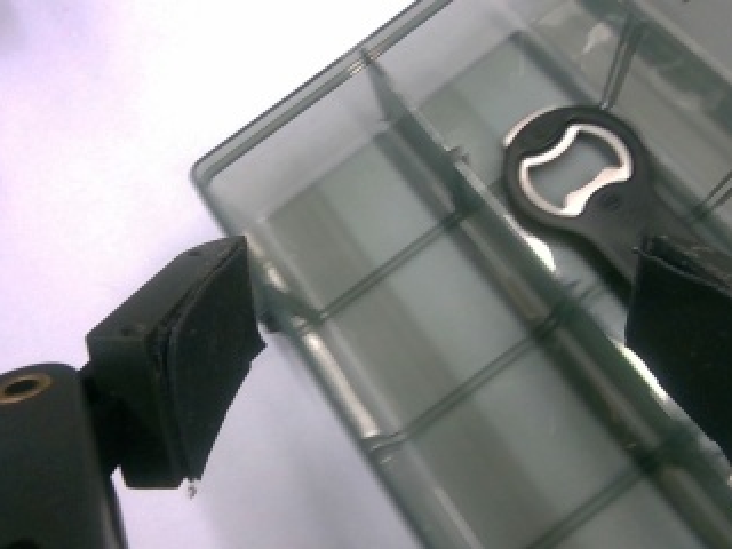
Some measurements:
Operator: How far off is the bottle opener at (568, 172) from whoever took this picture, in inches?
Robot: 6.6 inches.
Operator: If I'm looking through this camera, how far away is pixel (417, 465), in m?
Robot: 0.157 metres.
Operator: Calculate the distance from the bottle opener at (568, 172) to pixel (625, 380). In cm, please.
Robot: 7.2 centimetres.
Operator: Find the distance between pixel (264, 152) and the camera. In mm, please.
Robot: 199 millimetres.
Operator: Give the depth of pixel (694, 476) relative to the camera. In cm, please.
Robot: 13.6 centimetres.
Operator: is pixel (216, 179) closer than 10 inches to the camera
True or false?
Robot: True.
